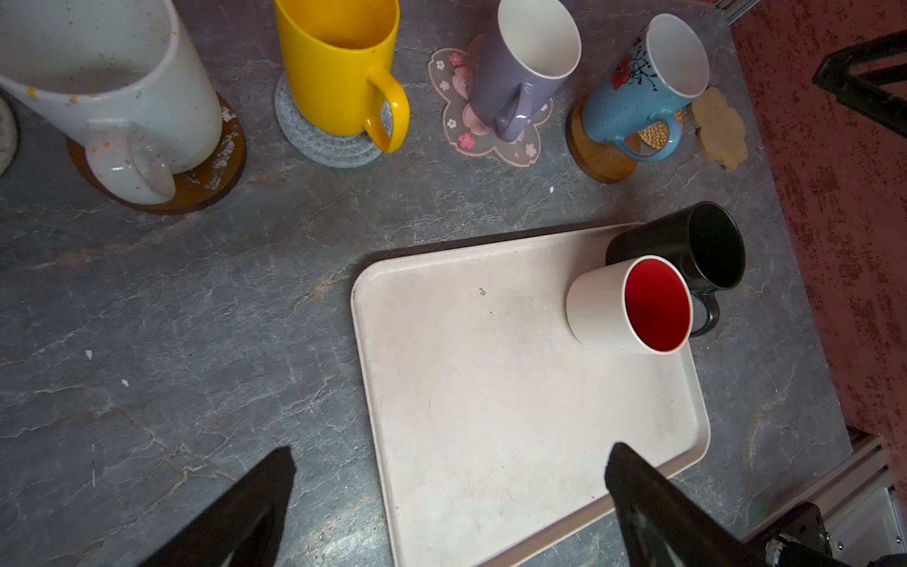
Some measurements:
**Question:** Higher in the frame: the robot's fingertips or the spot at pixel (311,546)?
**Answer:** the robot's fingertips

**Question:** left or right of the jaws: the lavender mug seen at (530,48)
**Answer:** right

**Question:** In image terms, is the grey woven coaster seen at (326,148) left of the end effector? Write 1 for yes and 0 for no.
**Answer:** 1

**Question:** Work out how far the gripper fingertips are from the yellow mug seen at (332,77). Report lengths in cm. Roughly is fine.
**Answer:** 24 centimetres

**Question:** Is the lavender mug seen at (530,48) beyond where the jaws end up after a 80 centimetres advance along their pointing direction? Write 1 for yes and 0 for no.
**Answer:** 0

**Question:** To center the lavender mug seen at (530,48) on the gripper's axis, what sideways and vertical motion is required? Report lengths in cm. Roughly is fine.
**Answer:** right 9 centimetres, then up 14 centimetres

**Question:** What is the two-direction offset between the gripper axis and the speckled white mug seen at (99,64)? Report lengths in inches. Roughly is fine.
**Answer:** left 9 inches, then up 4 inches

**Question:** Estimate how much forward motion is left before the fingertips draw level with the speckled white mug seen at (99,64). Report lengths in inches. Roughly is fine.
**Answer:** 8 inches

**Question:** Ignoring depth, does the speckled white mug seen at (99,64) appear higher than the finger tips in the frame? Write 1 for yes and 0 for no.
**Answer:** 1

